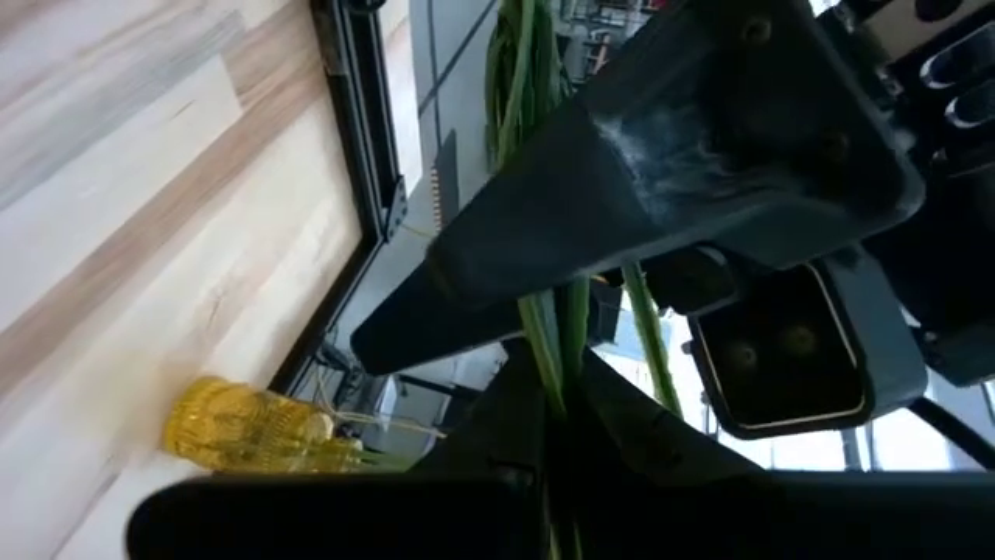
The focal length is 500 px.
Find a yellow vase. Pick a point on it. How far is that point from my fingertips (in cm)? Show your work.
Where the fingertips would meet: at (552, 367), depth ≈ 10.9 cm
Yellow vase: at (240, 428), depth ≈ 35.1 cm
Ahead = object depth - fingertip depth = 35.1 - 10.9 = 24.2 cm
Right of the fingertips ≈ -19.7 cm
Down from the fingertips ≈ 8.5 cm
Total distance = sqrt(ahead^2 + right^2 + down^2) = sqrt(24.2^2 + (-19.7)^2 + 8.5^2) = 32.3 cm
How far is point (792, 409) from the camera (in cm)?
15.2
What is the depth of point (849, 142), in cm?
8.7
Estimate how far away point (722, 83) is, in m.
0.092
